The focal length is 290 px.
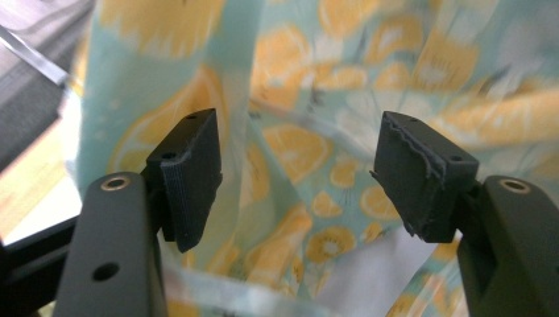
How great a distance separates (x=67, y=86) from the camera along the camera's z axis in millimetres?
1236

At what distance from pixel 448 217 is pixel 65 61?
1673mm

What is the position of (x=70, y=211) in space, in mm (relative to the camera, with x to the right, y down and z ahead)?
(-243, 62, 330)

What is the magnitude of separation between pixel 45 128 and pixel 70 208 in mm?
1108

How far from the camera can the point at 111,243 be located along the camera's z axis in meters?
0.055

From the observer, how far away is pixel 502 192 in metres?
0.071

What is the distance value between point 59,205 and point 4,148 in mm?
1163

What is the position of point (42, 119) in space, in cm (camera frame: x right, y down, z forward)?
(-98.5, -16.3, 118.0)

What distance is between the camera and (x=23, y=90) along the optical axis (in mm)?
1252

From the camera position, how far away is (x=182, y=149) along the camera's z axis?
8.3cm

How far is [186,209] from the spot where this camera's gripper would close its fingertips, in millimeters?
45

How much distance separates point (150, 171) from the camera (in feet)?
0.261

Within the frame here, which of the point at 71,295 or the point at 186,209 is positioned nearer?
the point at 71,295

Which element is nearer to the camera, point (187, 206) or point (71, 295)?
point (71, 295)

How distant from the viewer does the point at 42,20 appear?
1.438 meters

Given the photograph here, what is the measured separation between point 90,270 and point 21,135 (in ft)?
4.940

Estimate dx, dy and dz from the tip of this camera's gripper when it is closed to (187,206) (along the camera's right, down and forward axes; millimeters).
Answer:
(-31, 18, -26)

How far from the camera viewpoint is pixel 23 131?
1.162 metres

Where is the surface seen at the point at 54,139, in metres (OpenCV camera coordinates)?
(-0.308, -0.027, 0.388)

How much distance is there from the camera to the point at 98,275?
0.050 m

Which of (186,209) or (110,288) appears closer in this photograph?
(110,288)

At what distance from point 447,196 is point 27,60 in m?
1.733
